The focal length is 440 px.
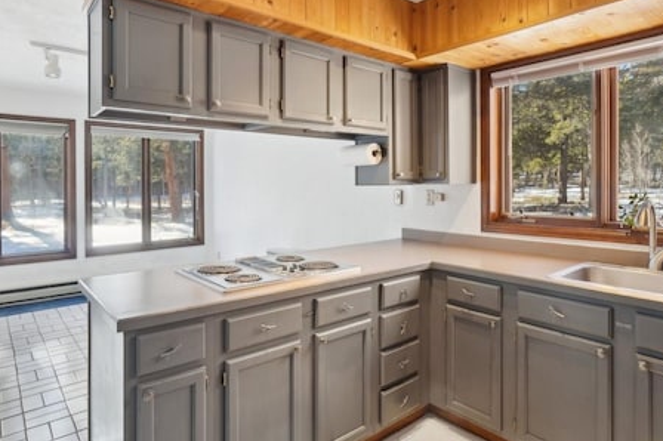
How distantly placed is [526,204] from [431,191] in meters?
0.65

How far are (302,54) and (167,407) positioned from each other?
1.80 meters

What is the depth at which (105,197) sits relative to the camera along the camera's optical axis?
553cm

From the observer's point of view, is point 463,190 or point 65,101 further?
point 65,101

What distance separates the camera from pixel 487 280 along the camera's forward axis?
2283mm

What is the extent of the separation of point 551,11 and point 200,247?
17.4 feet

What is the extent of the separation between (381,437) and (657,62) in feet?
8.25

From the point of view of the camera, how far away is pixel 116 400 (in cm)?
159

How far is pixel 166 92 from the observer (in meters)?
1.88

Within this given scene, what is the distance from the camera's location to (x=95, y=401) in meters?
1.93

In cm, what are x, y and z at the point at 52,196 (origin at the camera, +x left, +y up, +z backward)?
(334, 31, -519)

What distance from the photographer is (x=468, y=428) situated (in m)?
2.52

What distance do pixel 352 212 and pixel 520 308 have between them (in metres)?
1.84

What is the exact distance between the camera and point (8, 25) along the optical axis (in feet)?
9.54

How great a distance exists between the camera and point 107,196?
554 cm

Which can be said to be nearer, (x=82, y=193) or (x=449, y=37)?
(x=449, y=37)

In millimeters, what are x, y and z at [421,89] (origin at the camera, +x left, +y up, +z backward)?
(-632, 929, -3001)

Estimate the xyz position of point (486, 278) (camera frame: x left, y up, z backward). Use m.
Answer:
(-0.80, -0.29, -2.28)

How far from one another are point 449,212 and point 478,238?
0.30m

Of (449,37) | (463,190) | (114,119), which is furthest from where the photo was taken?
(463,190)

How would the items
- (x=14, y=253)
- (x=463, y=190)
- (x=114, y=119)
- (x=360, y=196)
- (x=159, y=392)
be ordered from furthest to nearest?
(x=14, y=253)
(x=360, y=196)
(x=463, y=190)
(x=114, y=119)
(x=159, y=392)

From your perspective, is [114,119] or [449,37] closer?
[114,119]

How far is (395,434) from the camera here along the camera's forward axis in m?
2.49
